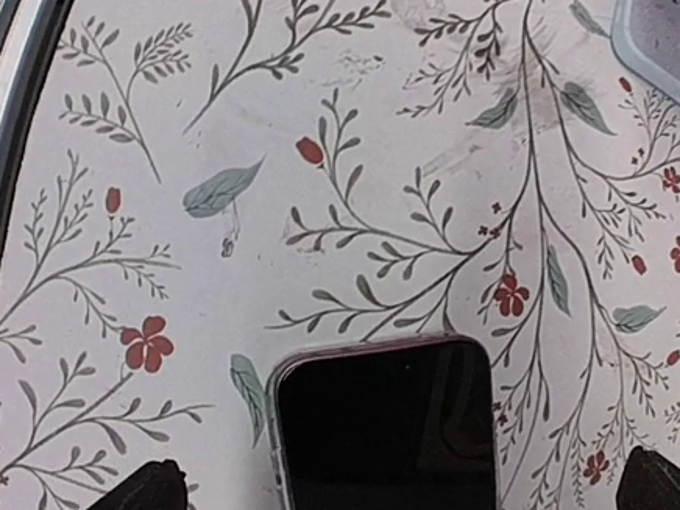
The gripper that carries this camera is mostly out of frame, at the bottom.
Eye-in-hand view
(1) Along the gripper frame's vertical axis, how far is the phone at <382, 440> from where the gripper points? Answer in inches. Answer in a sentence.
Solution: The gripper's vertical error to the phone at <382, 440>, expressed in its own frame, is 1.7 inches down.
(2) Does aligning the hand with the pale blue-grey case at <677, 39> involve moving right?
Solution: Yes
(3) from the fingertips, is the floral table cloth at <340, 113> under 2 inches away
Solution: No
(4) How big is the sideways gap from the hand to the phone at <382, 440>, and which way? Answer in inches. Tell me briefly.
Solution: 0.2 inches to the left, roughly.
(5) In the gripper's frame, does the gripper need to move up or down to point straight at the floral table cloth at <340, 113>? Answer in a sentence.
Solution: In the tool frame, pointing straight at the floral table cloth at <340, 113> requires the gripper to move up.
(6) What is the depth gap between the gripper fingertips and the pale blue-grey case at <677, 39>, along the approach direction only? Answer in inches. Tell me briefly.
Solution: The pale blue-grey case at <677, 39>: 7.5 inches.
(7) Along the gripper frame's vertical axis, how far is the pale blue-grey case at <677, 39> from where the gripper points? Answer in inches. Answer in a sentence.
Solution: I'd say 2.8 inches up.
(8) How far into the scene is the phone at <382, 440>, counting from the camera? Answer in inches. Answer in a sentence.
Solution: The camera is 6.3 inches from the phone at <382, 440>.
